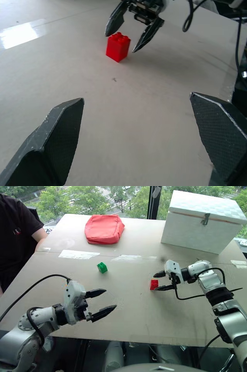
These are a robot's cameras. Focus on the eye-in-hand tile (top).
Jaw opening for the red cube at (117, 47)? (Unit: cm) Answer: roughly 3.9 centimetres
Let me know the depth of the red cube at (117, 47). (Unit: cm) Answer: roughly 25.4 centimetres
